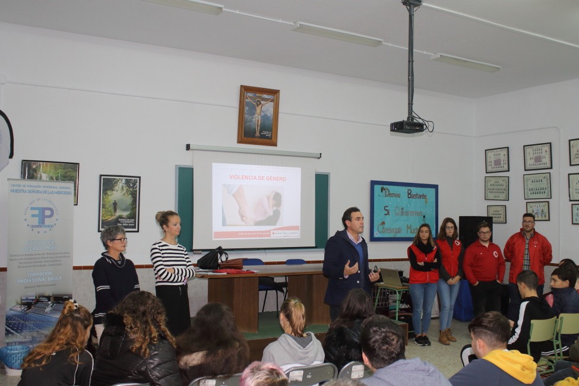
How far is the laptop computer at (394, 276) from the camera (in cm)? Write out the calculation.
Endpoints: (378, 283), (408, 286)
Real span ≈ 38.1 cm
Span in pixels = √((408 − 378)² + (286 − 283)²) = 30 px
Focal length ≈ 510 px
Distance from the camera = focal length × real span ÷ span in pixels = 510 × 38.1 ÷ 30 = 647.7 cm
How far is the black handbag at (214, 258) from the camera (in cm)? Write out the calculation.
Endpoints: (199, 268), (224, 250)
Real span ≈ 34.5 cm
Span in pixels = √((224 − 199)² + (268 − 250)²) = 31 px
Distance from the camera = focal length × real span ÷ span in pixels = 510 × 34.5 ÷ 31 = 567.6 cm
